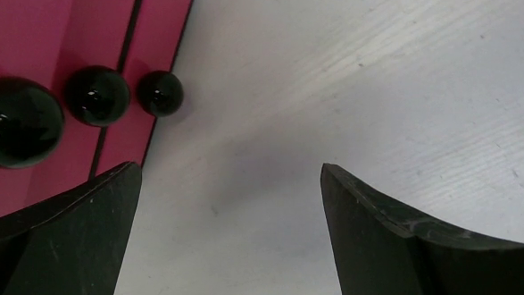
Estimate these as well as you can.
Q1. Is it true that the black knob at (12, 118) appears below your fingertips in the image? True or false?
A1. False.

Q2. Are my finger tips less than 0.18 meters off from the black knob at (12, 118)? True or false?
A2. True.

